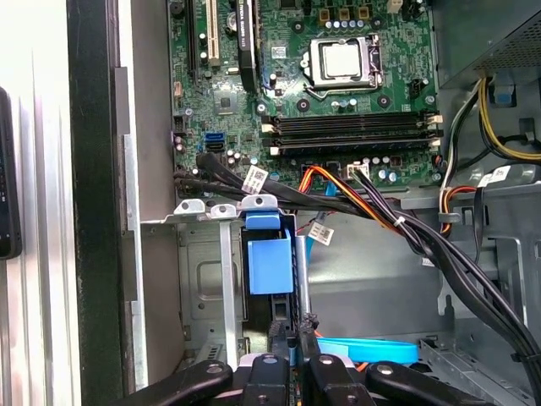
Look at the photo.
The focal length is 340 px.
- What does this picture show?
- It shows the inside of an open computer case with a green circuit board, bundled cables and blue plastic parts, with a black gripper reaching in from the bottom edge.
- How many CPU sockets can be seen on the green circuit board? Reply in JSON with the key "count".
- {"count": 1}
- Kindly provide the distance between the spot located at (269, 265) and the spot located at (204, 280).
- 16.8 centimeters
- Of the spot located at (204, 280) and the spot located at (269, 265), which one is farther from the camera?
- the spot located at (204, 280)
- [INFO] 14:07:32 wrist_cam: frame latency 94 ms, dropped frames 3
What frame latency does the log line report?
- The log line reports a frame latency of 94 ms.
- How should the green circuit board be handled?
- By its edges, with the power off and static discharged.
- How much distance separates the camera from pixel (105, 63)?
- 14.8 centimeters
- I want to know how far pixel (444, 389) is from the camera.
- 9.3 centimeters
